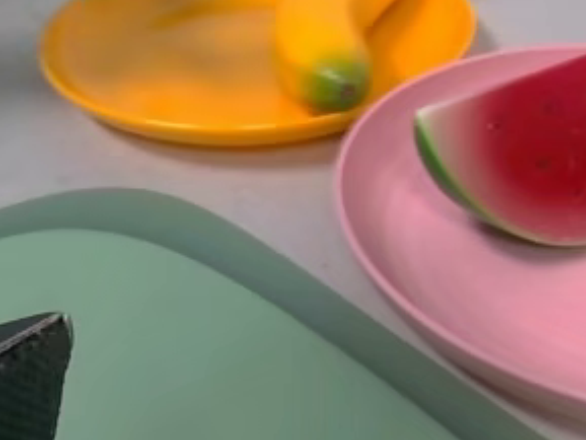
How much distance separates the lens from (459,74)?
31.5cm

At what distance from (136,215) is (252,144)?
5.8cm

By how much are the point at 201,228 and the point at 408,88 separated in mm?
94

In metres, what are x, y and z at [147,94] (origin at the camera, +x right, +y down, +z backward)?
(-0.065, -0.056, -0.360)

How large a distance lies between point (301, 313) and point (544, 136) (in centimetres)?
8.7

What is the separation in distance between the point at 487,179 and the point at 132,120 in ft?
0.48

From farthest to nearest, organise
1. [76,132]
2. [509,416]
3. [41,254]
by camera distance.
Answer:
[76,132] > [41,254] > [509,416]

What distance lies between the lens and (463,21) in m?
0.37

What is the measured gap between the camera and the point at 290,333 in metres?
0.23

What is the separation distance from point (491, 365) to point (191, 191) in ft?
0.45

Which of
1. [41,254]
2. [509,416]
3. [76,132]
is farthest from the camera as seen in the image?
[76,132]

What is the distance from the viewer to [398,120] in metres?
0.30

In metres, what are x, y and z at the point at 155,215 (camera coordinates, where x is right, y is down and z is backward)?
(-0.049, -0.001, -0.283)

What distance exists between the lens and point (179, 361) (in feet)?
0.74

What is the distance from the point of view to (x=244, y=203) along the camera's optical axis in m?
0.29

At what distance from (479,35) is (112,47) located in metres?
0.18

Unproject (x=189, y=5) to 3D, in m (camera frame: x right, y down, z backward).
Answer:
(-0.055, -0.114, -0.435)

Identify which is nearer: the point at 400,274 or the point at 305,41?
the point at 400,274

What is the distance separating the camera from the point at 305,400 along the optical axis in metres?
0.21

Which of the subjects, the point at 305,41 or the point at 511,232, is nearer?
the point at 511,232

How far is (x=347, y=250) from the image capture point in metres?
0.26

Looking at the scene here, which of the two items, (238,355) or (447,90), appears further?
(447,90)

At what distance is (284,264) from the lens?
257 millimetres
